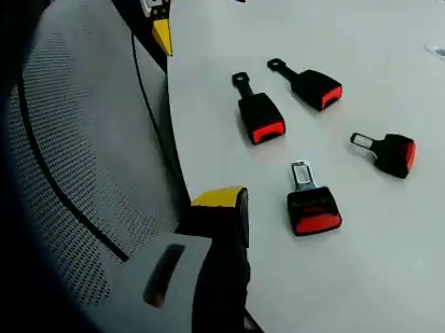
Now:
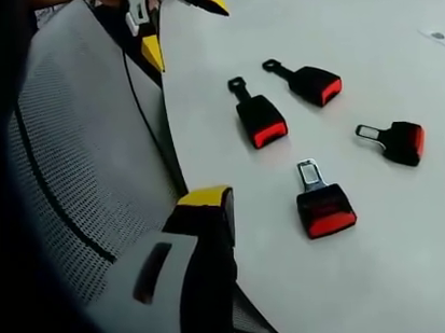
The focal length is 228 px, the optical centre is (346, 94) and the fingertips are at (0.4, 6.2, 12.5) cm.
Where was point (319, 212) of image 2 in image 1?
[307, 211]
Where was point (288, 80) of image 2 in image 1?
[291, 81]
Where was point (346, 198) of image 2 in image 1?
[334, 201]
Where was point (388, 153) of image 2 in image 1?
[379, 163]
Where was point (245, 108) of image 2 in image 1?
[246, 103]
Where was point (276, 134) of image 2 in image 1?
[274, 132]
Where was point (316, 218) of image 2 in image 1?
[303, 217]
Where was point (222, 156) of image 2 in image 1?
[220, 149]
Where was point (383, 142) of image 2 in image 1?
[375, 152]
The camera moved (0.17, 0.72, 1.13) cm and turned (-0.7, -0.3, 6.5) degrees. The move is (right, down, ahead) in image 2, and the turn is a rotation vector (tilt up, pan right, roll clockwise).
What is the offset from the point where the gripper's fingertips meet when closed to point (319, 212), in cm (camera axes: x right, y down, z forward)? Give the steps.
Same point in image 1: (307, 211)
Lens distortion: too large to triangulate
Depth by eye ~ 20.0 cm
Right of the camera ~ -2.6 cm
Down from the camera ~ 11.5 cm
Offset = (right, down, depth) - fingertips = (-2.6, 11.5, 20.0) - (0.4, 6.2, 12.5) = (-3.0, 5.3, 7.5) cm
Would closing now pinch that exact spot? no
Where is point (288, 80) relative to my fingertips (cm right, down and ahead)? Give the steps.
Same point in image 1: (291, 81)
Lens distortion: small
With the camera's turn undone = (291, 81) rotated by (0.7, 0.3, -6.5) degrees = (291, 84)
Shift in y = 84 - 80 = 4 px, too small to triangulate
Depth by eye ~ 35.8 cm
Right of the camera ~ -9.4 cm
Down from the camera ~ -2.3 cm
Offset = (right, down, depth) - fingertips = (-9.4, -2.3, 35.8) - (0.4, 6.2, 12.5) = (-9.8, -8.5, 23.3) cm
Would closing now pinch that exact spot? no
